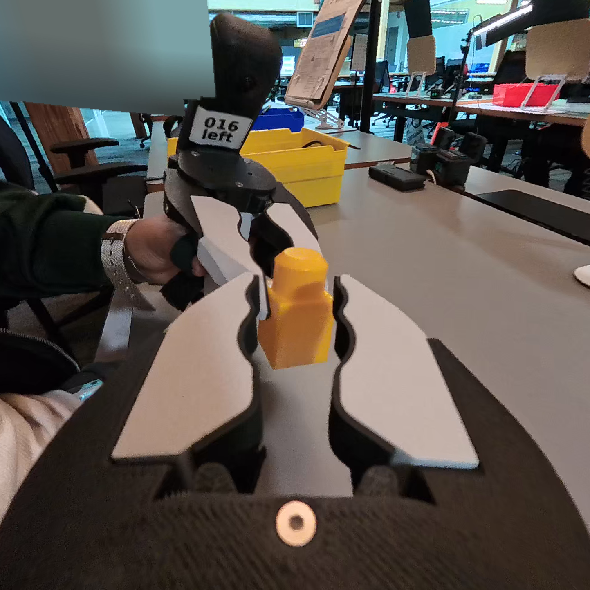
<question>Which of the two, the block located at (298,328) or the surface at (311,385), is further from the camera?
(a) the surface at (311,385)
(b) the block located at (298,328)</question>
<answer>a</answer>
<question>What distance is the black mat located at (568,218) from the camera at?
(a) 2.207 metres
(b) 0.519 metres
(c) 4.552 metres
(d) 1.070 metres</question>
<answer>b</answer>
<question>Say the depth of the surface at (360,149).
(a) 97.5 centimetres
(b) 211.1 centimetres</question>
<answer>a</answer>
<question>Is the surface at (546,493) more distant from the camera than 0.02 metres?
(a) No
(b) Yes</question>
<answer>b</answer>
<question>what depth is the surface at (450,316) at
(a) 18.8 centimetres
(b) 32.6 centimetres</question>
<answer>b</answer>
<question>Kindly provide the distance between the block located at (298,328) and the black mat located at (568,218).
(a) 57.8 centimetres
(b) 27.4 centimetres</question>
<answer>a</answer>
